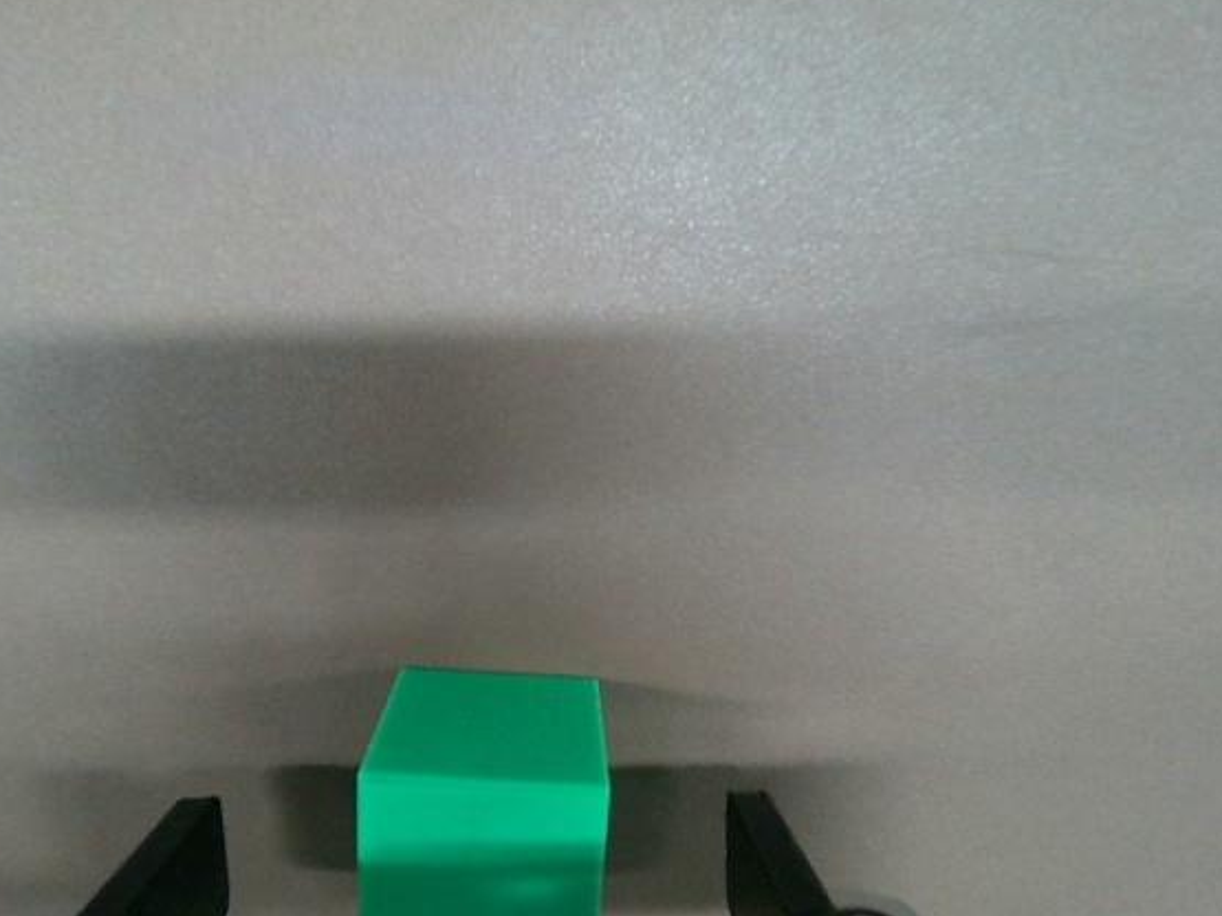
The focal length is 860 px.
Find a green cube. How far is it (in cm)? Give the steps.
Pixel: (483, 859)
Edges: (357, 824), (605, 837)
Span in pixels = √((605 - 357)² + (837 - 824)²) = 248 px
Real span ≈ 3.5 cm
Depth = focal length · real span / span in pixels = 860 · 3.5 / 248 = 12.1 cm
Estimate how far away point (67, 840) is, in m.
0.16
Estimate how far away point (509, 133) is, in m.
0.13
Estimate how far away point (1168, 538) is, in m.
0.14
